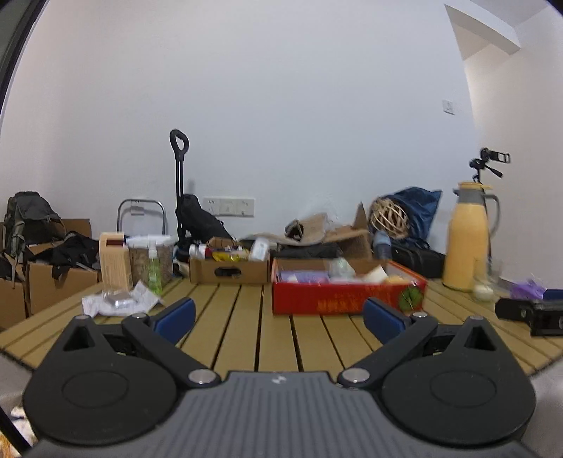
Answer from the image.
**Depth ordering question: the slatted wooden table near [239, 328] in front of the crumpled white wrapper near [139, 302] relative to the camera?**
yes

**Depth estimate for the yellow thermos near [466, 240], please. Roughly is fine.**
24 in

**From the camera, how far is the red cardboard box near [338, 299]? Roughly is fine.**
19 in

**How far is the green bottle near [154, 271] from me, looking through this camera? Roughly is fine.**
23 in

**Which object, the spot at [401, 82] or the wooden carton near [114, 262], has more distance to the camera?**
the spot at [401, 82]

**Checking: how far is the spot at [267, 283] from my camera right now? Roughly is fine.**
28 in

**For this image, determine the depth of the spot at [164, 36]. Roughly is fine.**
45 in

